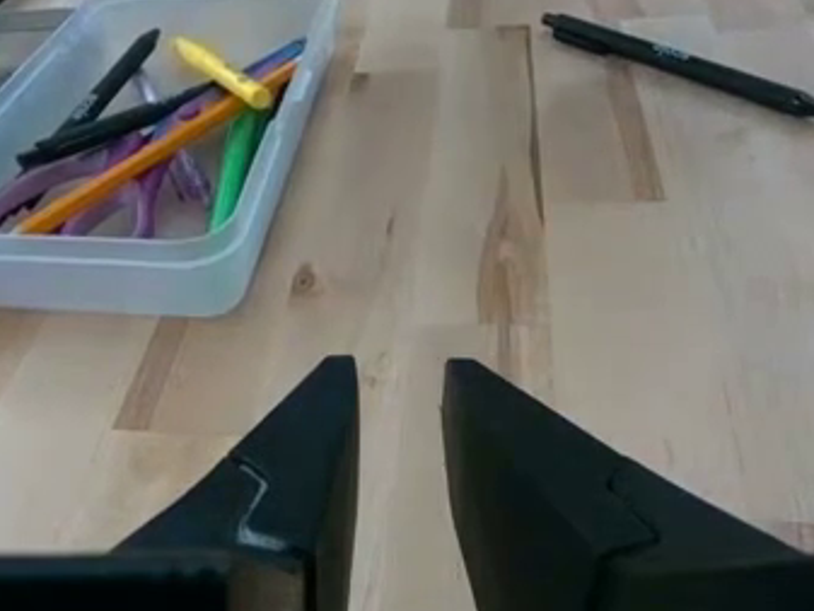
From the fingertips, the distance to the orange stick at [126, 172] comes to 21 cm.
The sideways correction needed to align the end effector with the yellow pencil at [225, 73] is 6 cm left.
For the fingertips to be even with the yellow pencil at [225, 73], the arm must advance 25 cm.
